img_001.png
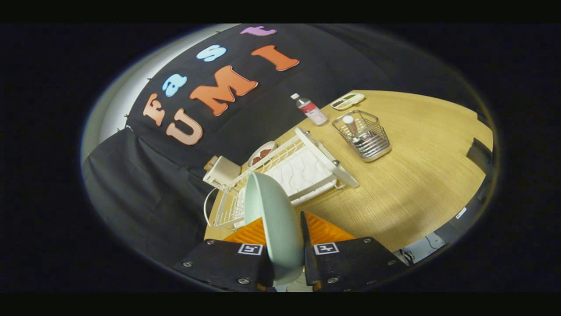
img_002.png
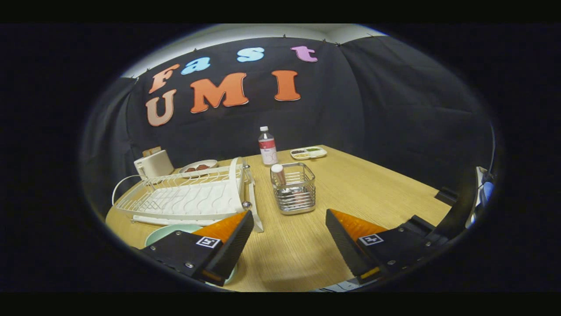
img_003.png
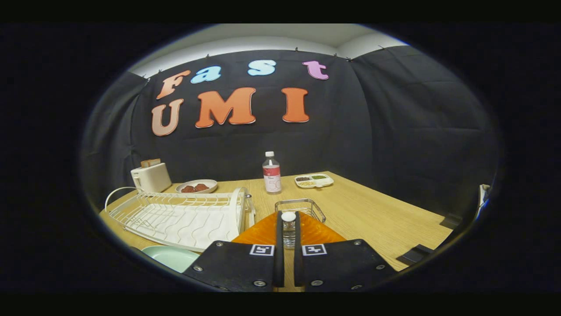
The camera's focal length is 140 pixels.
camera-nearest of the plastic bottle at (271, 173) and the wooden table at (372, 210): The wooden table.
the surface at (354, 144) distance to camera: 0.817 metres.
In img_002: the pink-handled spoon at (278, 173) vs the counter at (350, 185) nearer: The pink-handled spoon.
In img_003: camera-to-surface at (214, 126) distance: 0.666 metres.
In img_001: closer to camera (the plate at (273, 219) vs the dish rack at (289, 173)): The plate.
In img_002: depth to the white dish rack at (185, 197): 0.346 metres.
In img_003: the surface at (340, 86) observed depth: 0.758 metres.
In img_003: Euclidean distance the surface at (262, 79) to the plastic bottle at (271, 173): 0.610 metres.
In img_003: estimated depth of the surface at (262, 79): 0.669 metres.
